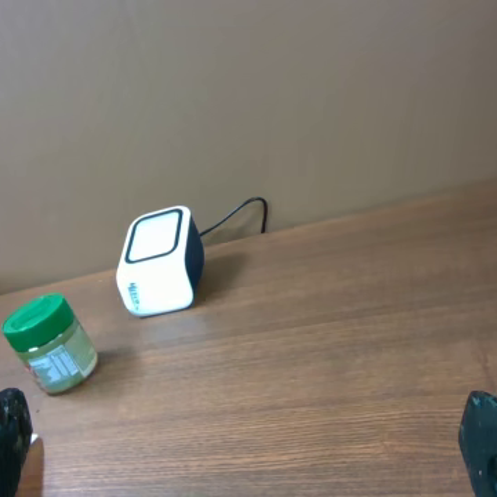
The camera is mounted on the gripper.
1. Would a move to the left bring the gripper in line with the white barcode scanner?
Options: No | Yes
Yes
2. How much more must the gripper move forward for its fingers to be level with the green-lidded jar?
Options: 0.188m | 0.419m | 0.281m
0.281m
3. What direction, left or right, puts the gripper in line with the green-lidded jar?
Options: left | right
left
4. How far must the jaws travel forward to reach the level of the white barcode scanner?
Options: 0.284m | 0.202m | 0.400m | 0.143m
0.400m
